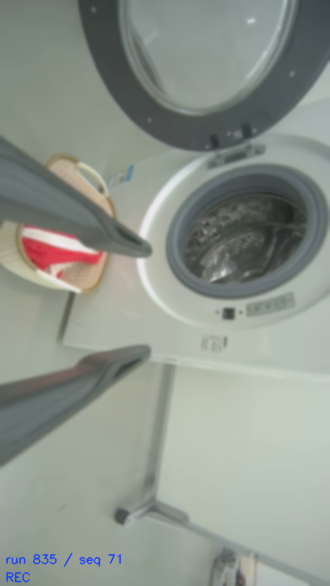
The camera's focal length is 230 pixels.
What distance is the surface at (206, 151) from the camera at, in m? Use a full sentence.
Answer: The picture puts the surface at (206, 151) at a depth of 0.548 metres.
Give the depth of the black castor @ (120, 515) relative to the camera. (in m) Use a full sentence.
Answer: By my estimate, the black castor @ (120, 515) is 0.799 metres from the camera.
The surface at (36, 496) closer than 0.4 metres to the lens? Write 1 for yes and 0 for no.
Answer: 0
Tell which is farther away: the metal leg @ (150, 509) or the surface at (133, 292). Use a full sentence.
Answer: Of the two, the metal leg @ (150, 509) and the surface at (133, 292), the farther is the metal leg @ (150, 509).
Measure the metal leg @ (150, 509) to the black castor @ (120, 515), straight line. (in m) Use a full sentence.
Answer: From the metal leg @ (150, 509) to the black castor @ (120, 515) it is 0.164 metres.
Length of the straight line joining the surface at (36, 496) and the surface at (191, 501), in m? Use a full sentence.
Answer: From the surface at (36, 496) to the surface at (191, 501) it is 0.622 metres.
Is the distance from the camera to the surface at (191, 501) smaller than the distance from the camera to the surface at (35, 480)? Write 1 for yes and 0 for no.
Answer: 0
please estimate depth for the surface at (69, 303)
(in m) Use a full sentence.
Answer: From the viewpoint of this photo, the surface at (69, 303) is 0.675 metres away.
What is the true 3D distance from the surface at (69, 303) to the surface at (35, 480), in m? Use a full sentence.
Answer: The distance of the surface at (69, 303) from the surface at (35, 480) is about 0.472 metres.
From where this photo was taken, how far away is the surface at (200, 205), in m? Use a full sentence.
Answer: Looking through the camera, the surface at (200, 205) is about 0.590 metres away.
